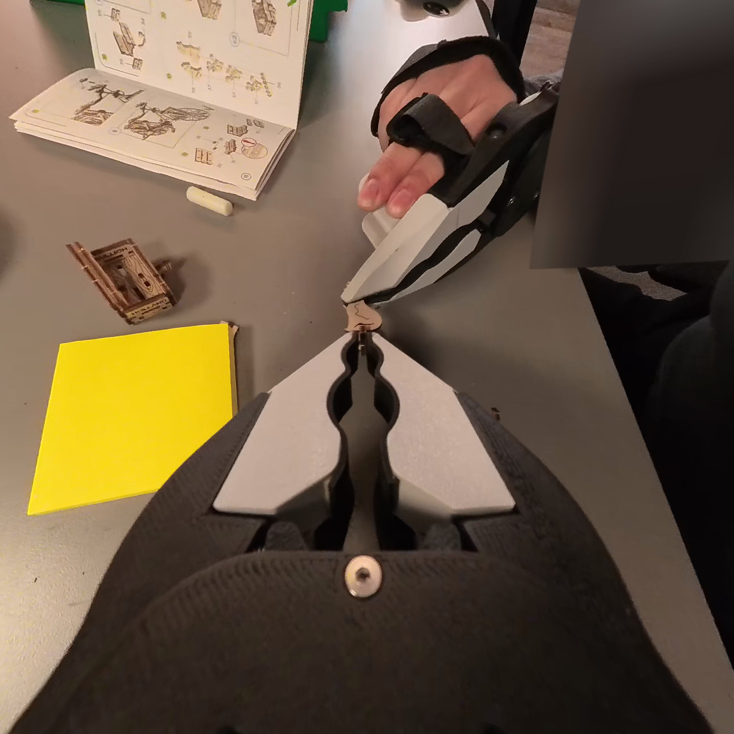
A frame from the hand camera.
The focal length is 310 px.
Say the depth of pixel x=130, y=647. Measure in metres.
around 0.043 metres

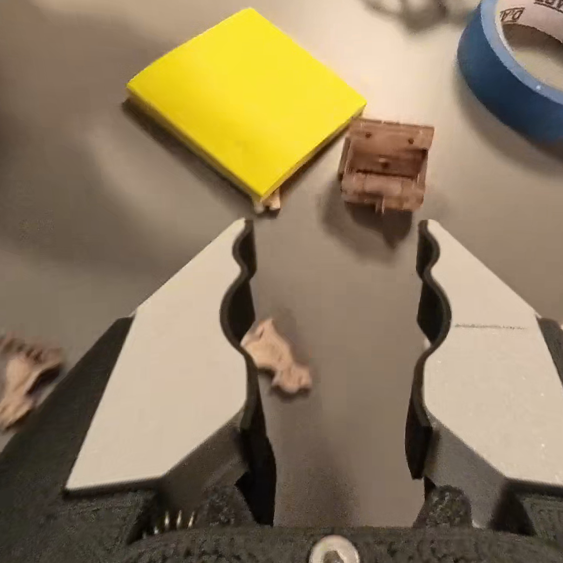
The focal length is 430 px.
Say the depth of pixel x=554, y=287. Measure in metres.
around 0.189 metres

